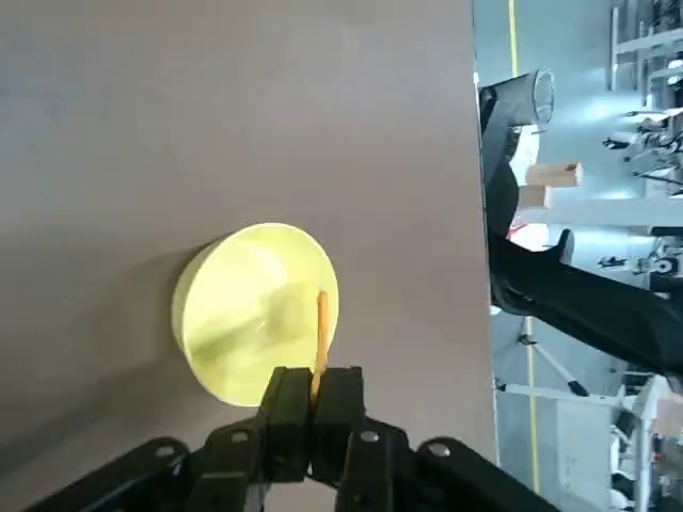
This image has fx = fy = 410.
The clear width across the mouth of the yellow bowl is 10.8 centimeters.
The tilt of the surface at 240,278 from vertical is 88 deg.
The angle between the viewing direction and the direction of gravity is 45 deg.
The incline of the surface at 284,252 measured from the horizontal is 76 deg.
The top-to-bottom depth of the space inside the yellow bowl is 4.4 centimeters.
